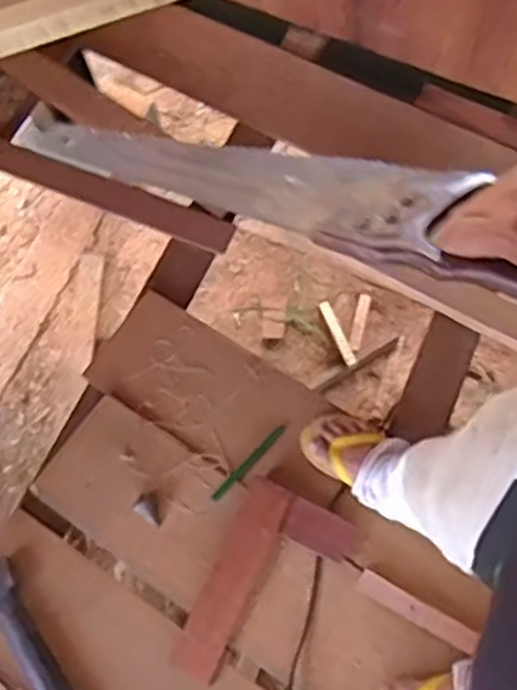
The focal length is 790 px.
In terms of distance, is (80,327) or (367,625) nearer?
(367,625)

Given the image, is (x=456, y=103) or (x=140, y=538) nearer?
(x=140, y=538)

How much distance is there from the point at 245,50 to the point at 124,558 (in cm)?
94.8

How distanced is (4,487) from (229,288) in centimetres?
79.0

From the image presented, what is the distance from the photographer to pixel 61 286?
2.363m

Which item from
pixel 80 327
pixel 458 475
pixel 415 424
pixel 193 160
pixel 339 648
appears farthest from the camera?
pixel 80 327

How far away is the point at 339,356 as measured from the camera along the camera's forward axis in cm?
224.1

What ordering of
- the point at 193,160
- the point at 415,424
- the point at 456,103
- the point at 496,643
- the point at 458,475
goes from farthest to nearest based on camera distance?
the point at 415,424
the point at 456,103
the point at 458,475
the point at 193,160
the point at 496,643

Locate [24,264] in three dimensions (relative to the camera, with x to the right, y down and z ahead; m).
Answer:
(-0.702, -0.249, 2.405)

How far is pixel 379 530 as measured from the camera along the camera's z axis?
4.165 ft

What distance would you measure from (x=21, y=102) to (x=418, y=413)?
1.144 metres

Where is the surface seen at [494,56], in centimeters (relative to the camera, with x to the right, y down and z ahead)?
(43.4, -52.6, 137.3)

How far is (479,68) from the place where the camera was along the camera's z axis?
1.423 metres

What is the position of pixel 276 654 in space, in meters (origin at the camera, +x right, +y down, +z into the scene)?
(0.028, 0.439, 1.258)

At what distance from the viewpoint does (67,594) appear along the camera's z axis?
127.8cm

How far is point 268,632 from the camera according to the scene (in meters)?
1.265

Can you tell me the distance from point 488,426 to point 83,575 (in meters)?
0.792

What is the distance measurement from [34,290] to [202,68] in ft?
3.479

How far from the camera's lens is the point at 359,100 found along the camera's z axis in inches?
56.98

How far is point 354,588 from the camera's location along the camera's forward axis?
4.152 ft

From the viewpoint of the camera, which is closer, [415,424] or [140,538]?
[140,538]

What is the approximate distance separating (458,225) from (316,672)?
90.7 centimetres

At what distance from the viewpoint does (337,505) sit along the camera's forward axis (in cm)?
128.3
